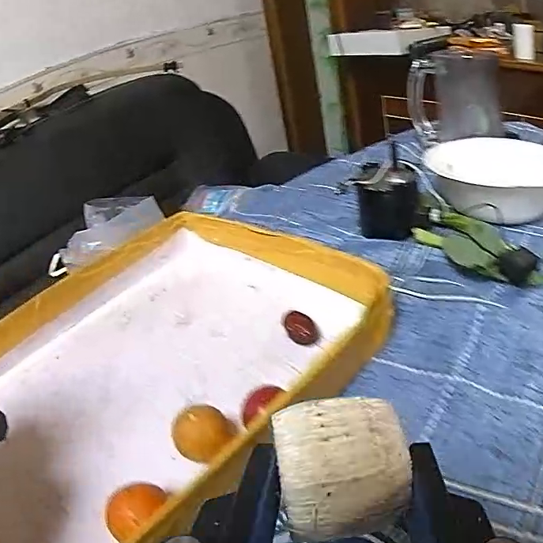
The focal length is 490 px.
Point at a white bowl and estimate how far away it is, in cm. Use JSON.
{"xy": [503, 167], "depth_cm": 48.0}
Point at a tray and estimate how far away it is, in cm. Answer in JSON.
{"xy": [376, 306], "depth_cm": 29.9}
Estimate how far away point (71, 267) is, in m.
0.68
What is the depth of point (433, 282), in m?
0.36
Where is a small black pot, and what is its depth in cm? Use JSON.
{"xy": [388, 203], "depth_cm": 41.2}
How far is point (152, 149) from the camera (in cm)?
107.3
